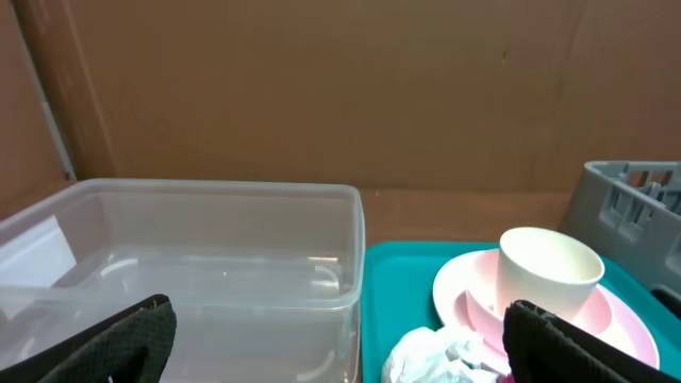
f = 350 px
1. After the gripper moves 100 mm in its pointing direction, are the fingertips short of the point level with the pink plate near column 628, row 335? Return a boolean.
true
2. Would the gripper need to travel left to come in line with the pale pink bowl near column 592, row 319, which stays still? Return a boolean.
false
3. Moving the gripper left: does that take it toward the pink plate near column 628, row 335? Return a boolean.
false
